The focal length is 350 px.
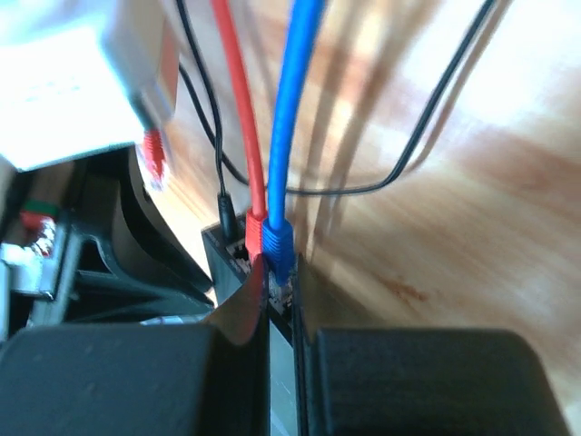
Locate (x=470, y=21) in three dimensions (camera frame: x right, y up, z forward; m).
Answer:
(0.039, 0.041, 0.073)

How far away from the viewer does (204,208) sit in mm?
236

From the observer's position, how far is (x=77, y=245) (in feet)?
0.343

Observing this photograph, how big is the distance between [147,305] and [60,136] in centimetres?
10.6

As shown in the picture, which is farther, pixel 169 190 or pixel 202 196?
pixel 169 190

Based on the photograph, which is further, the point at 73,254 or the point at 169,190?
the point at 169,190

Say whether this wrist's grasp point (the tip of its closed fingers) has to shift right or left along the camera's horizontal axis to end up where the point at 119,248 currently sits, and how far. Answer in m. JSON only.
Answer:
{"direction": "left", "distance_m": 0.057}

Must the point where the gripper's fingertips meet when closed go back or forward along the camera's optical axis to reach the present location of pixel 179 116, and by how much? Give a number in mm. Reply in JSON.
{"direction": "forward", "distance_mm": 55}

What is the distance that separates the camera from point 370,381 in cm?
3.1

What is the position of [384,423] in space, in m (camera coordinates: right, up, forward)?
(0.008, -0.017, 0.029)

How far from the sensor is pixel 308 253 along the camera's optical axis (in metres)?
0.164

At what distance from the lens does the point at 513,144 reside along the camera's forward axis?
78 millimetres

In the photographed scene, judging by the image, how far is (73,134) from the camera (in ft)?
0.279

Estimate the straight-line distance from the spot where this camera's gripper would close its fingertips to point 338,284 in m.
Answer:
0.027

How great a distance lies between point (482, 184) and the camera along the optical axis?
0.287ft

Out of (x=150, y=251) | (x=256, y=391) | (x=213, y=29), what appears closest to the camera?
(x=256, y=391)

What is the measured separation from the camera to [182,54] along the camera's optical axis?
170mm

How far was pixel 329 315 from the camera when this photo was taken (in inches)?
3.34

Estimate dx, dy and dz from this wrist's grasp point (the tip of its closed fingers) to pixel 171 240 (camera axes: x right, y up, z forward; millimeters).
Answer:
(-57, 8, 26)

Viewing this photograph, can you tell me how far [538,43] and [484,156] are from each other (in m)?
0.026

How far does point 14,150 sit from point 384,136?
9.7 centimetres

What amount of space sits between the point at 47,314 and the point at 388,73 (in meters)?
0.142

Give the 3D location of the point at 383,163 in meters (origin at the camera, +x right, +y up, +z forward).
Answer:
(0.030, 0.016, 0.107)

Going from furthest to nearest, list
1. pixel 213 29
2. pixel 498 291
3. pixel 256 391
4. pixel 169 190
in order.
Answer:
pixel 169 190 > pixel 213 29 > pixel 498 291 > pixel 256 391

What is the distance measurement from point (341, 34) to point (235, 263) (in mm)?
113

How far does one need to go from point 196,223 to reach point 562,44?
0.769ft

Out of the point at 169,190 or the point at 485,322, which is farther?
the point at 169,190
